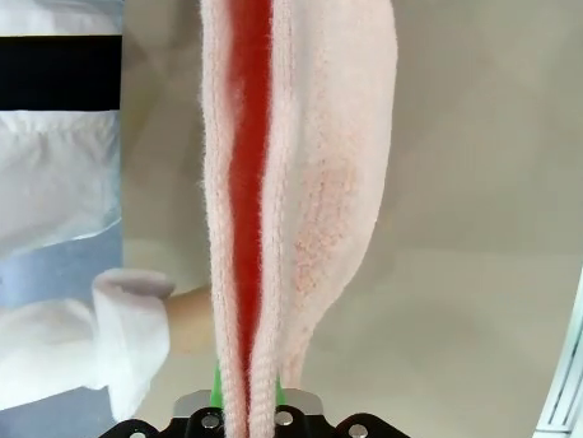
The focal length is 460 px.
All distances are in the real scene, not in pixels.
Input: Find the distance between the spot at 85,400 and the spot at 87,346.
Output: roughly 1.761 metres
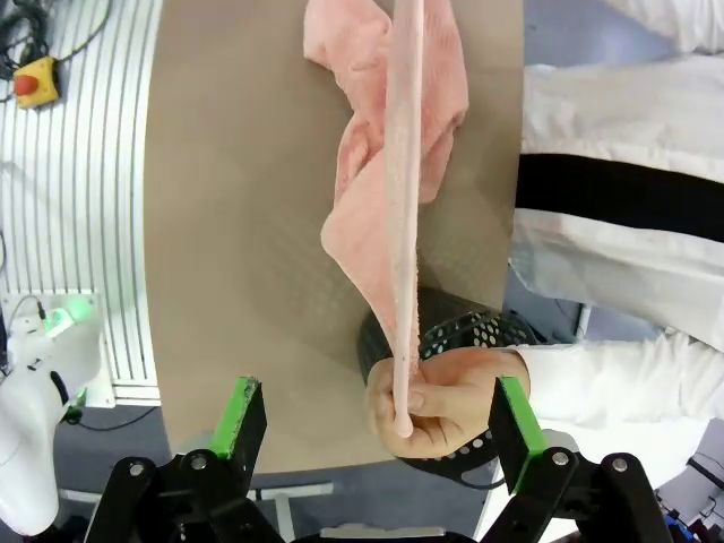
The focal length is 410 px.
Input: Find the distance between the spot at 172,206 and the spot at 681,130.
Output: roughly 0.680 metres
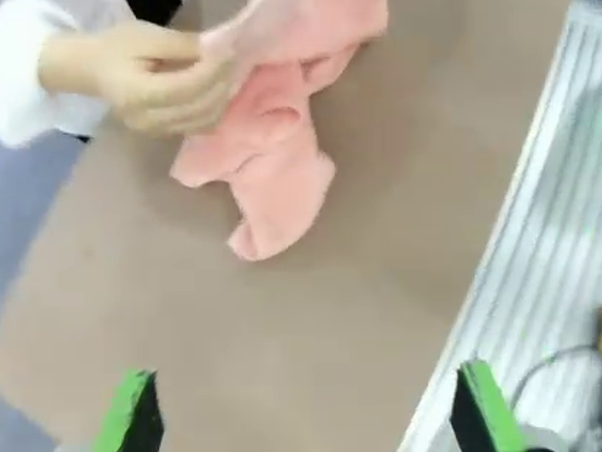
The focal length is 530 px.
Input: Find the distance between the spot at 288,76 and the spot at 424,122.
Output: roughly 0.199 metres
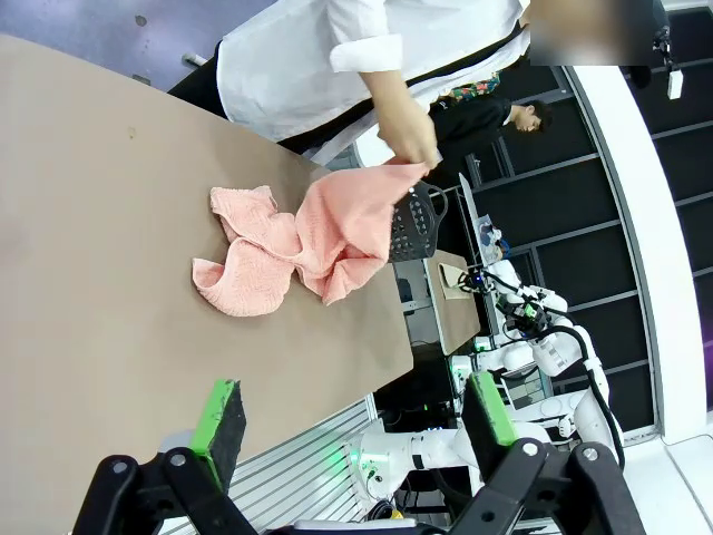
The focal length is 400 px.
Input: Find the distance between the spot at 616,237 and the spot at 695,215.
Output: roughly 1.028 metres
